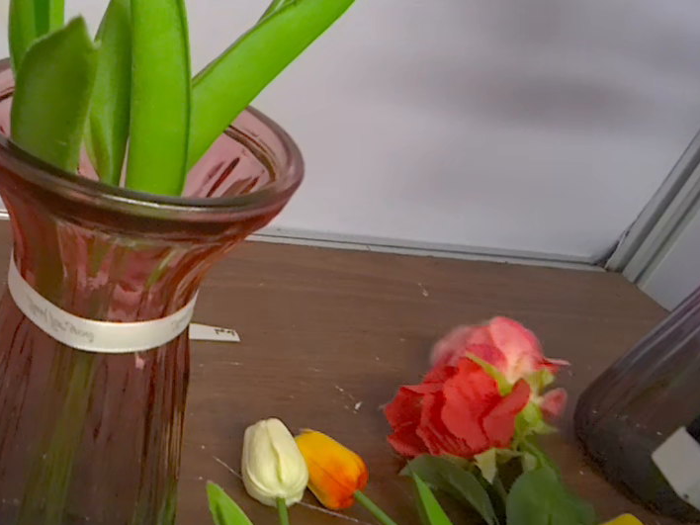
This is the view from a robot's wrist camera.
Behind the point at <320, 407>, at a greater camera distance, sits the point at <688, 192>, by three hundred sixty-seven millimetres.
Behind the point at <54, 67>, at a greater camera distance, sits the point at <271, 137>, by seventy millimetres.
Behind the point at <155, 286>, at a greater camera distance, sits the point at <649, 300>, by six hundred seventy-eight millimetres.
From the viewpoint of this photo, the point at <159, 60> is one hundred eighty-six millimetres away.
